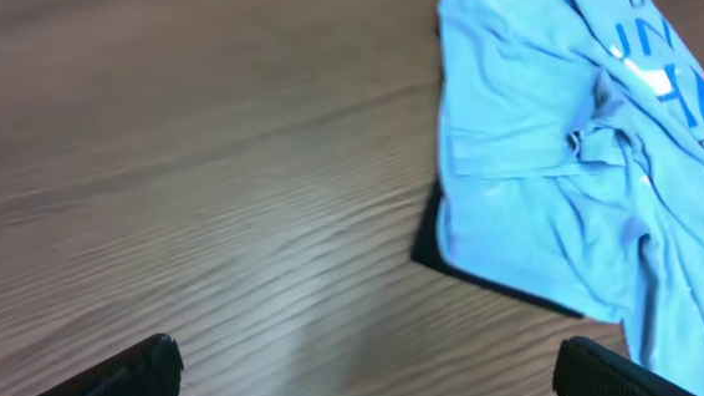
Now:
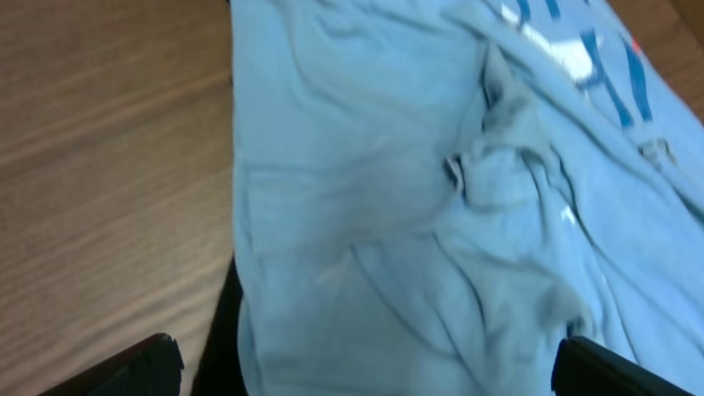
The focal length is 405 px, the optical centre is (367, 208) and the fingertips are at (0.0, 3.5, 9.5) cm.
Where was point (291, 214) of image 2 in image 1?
[474, 155]
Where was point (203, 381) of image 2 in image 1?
[417, 242]
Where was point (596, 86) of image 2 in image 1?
[672, 100]
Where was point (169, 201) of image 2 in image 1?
[401, 143]
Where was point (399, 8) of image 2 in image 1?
[544, 44]
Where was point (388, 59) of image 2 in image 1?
[535, 74]
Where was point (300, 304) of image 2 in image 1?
[476, 207]
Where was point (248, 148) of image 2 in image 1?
[452, 117]
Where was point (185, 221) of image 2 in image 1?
[410, 155]
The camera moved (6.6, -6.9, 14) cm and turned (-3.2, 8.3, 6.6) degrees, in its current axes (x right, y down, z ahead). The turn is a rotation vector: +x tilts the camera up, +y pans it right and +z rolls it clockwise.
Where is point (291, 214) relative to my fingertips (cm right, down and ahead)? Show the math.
Same point in image 1: (474, 155)
Lens distortion: small
Without the rotation = (474, 155) rotated by (3.2, -8.3, -6.6) degrees = (406, 125)
Parallax in x = 406 - 291 = 115 px
Pixels from centre = 406 - 367 = 39 px
Depth = (focal length * move right - pixels from centre * move ahead) / parallax = (405 * 6.6 - 39 * 14) / 115 = (2673 - 546) / 115 = 2127 / 115 = 18.5 cm
Right of the camera = (x - centre x) * depth / focal length = (291 - 367) * 18.5 / 405 = -3.5 cm
Down from the camera = (y - centre y) * depth / focal length = (214 - 208) * 18.5 / 405 = 0.3 cm
Offset = (right, down, depth) - fingertips = (-3.5, 0.3, 18.5) - (0.0, 3.5, 9.5) = (-3.5, -3.2, 9.0) cm
Between the fingers? no
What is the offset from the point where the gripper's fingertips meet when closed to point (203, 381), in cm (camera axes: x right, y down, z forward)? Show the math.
Same point in image 1: (417, 242)
Lens distortion: small
Without the rotation = (417, 242) rotated by (3.2, -8.3, -6.6) degrees = (360, 217)
Parallax in y = 217 - 381 = -164 px
Pixels from centre = 217 - 208 = 9 px
Depth = (focal length * move down - pixels from centre * move ahead) / parallax = (405 * (-6.9) - 9 * 14) / (-164) = (-2794.5 - 126) / (-164) = -2920.5 / (-164) = 17.8 cm
Right of the camera = (x - centre x) * depth / focal length = (203 - 367) * 17.8 / 405 = -7.2 cm
Down from the camera = (y - centre y) * depth / focal length = (381 - 208) * 17.8 / 405 = 7.6 cm
Offset = (right, down, depth) - fingertips = (-7.2, 7.6, 17.8) - (0.0, 3.5, 9.5) = (-7.2, 4.1, 8.3) cm
Between the fingers? no
